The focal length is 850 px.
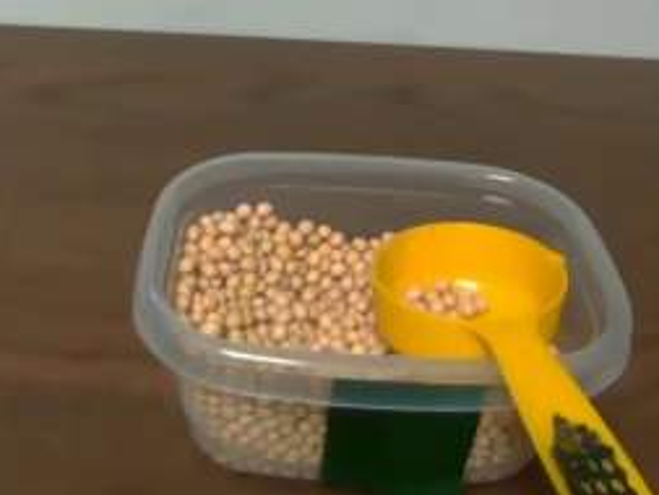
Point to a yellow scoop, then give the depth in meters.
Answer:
[504,334], 0.252 meters

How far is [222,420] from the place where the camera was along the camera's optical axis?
0.276 m

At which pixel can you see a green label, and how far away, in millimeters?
(394, 444), 272 millimeters

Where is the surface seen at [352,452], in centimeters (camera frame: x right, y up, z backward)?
(0.7, -6.5, -27.7)

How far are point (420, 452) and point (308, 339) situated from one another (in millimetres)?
50

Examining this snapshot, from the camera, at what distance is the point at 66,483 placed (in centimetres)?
29.2

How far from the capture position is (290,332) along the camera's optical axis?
28.6cm

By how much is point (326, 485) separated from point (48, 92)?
326 millimetres

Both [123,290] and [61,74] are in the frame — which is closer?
[123,290]

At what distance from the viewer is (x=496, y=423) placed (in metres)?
0.270

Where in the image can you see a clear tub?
(256, 412)

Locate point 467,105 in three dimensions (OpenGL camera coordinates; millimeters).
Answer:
(89, 93, -547)

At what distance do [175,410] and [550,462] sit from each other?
0.156 metres

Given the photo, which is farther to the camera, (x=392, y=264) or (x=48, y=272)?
(x=48, y=272)

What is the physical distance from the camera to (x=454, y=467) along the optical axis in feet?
0.929

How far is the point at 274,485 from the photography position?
29.9 centimetres

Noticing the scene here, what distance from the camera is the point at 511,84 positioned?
0.579 metres

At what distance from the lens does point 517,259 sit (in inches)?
11.92

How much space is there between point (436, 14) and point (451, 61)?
0.122 ft

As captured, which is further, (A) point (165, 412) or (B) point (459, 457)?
(A) point (165, 412)
